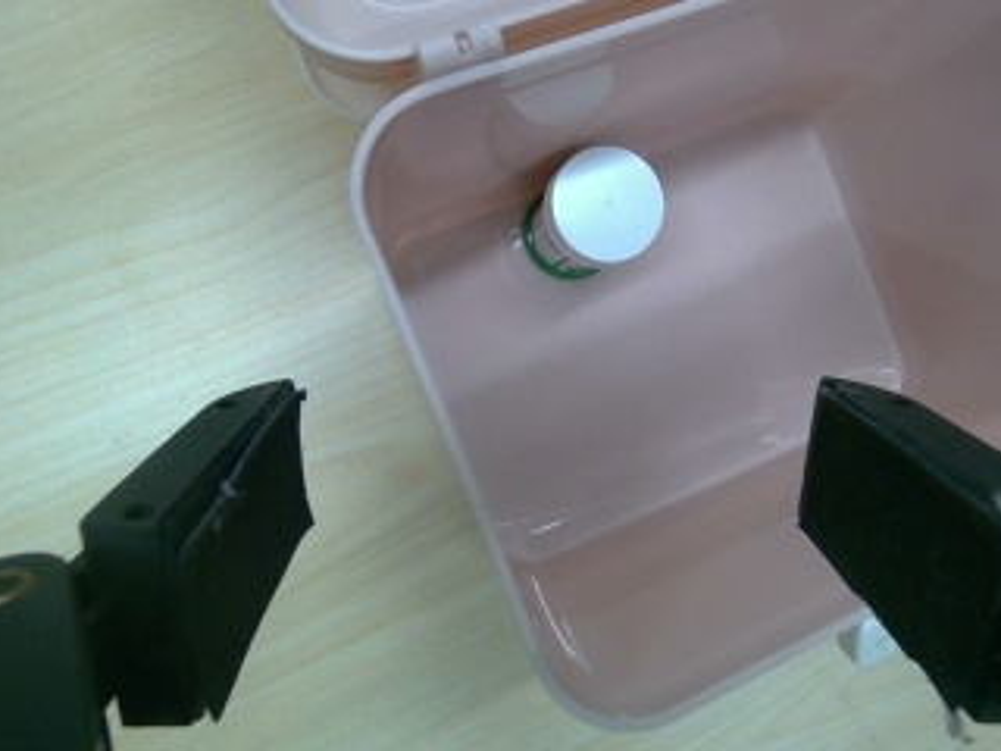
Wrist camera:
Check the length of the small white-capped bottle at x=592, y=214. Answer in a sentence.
From one end to the other, the small white-capped bottle at x=592, y=214 is roughly 0.057m.
